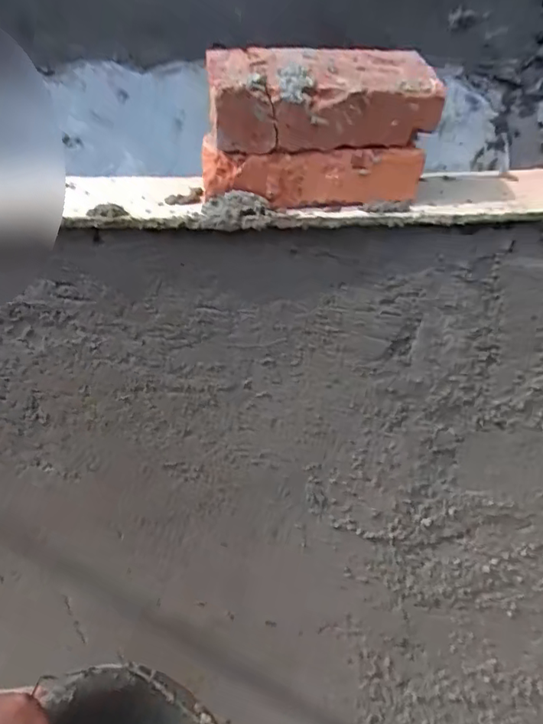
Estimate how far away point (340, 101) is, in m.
0.360
